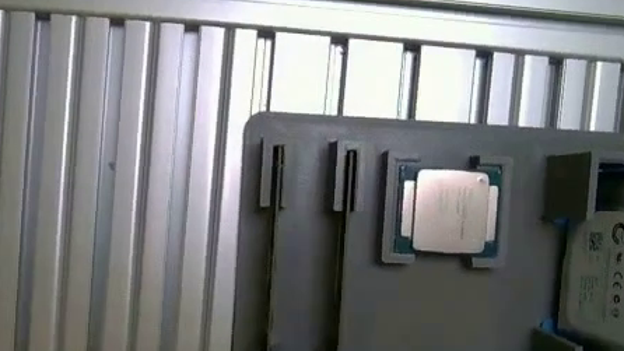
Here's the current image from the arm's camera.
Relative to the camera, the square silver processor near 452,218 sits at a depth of 27.9 cm.
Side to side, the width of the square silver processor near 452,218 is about 3.7 cm.
